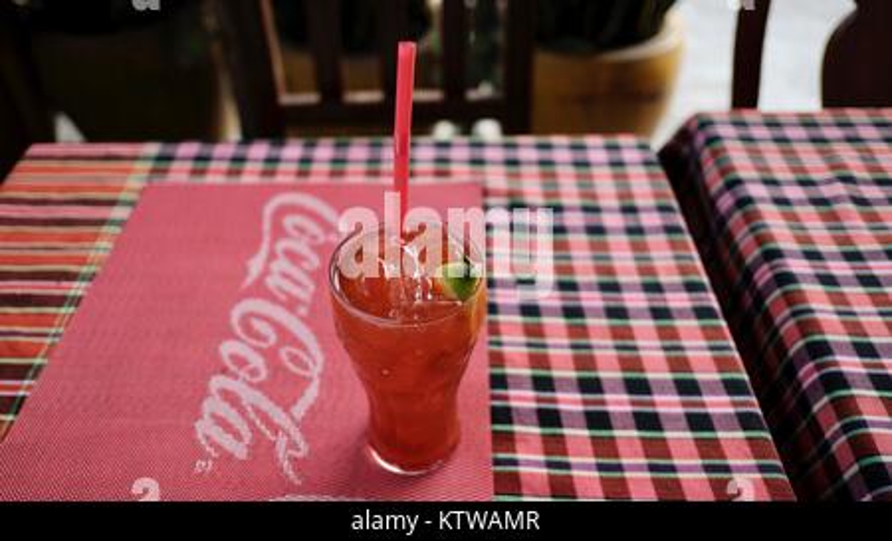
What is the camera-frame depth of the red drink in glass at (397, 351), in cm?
69.2
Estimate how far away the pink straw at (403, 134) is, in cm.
61.7
